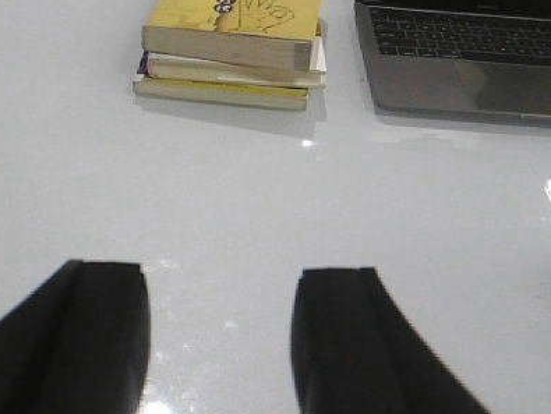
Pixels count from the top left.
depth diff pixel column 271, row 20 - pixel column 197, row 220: 95 millimetres
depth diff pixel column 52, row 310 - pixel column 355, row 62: -582 millimetres
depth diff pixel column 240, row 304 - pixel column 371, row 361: 343 millimetres
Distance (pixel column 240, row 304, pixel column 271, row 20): 265 millimetres
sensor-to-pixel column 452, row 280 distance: 470 millimetres
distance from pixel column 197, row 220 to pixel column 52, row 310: 391 millimetres
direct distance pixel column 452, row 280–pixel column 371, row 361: 395 millimetres
